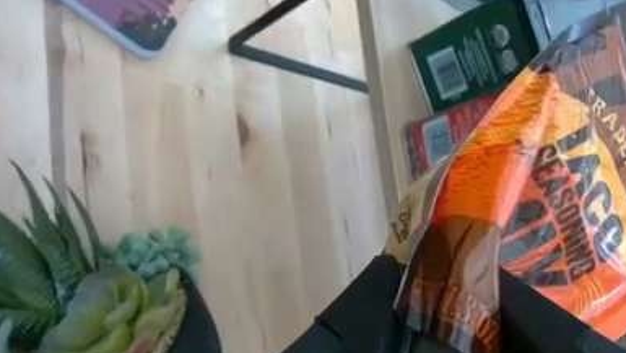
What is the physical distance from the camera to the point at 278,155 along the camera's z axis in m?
0.444

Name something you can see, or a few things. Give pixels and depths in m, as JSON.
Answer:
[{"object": "taco seasoning packet", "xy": [565, 212], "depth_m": 0.115}, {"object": "succulent", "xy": [85, 313], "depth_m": 0.249}]

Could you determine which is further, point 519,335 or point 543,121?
point 543,121

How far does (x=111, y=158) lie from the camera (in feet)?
1.155

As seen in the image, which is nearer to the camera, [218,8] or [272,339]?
[272,339]

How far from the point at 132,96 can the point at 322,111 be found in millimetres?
177

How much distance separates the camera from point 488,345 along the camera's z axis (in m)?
0.080

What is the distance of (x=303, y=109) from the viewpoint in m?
0.477

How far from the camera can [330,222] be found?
464mm

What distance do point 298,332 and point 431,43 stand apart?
0.779ft

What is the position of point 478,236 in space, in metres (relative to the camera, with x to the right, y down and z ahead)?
(0.029, 0.011, 0.088)

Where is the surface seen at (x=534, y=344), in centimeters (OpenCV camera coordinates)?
(3.0, 2.2, 6.6)

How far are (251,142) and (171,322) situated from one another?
20.8cm

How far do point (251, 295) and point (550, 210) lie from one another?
305mm

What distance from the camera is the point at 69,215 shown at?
327 mm

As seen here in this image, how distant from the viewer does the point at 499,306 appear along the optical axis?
0.080 metres

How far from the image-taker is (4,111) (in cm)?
31.9

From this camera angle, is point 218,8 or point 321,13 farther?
point 321,13
